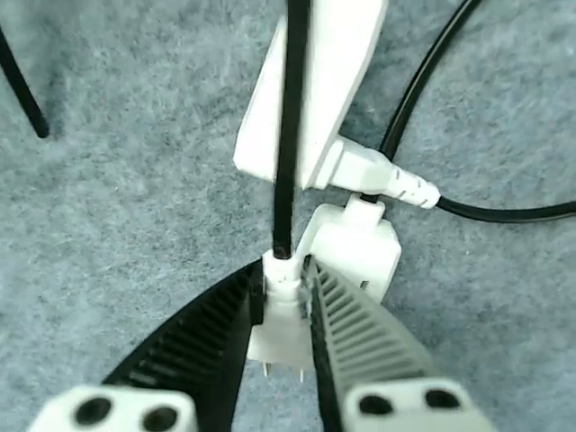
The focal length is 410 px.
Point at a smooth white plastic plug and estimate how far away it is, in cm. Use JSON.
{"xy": [351, 238], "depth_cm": 12.3}
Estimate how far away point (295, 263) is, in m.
0.121
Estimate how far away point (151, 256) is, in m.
0.146
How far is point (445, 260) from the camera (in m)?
0.142
